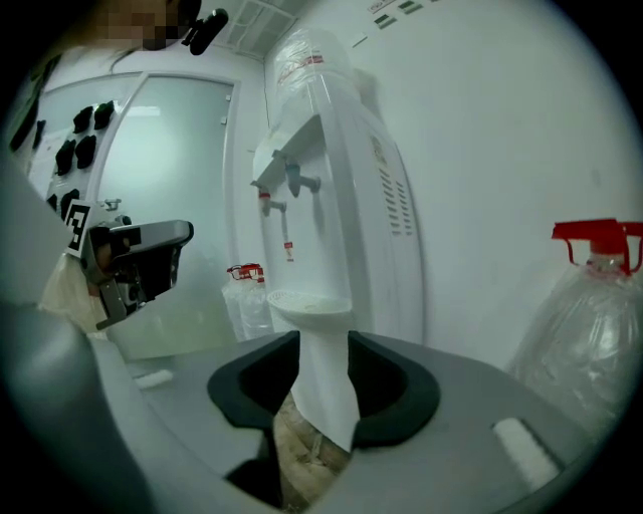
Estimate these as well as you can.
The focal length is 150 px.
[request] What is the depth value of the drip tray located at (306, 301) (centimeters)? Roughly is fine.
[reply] ~26 cm
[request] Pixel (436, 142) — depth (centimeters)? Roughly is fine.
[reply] ~28 cm
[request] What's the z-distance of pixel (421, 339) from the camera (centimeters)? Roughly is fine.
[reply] ~33 cm
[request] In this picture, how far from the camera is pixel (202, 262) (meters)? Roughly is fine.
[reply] ~0.80 m
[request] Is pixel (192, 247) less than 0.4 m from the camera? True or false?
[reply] False
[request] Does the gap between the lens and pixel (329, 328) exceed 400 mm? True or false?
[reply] False
